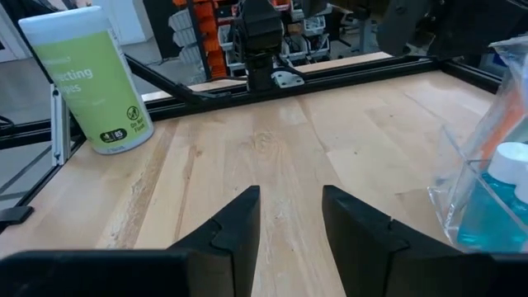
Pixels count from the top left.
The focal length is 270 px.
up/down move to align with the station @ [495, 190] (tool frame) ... down: 0.031m
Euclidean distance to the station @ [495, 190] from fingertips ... 0.157m
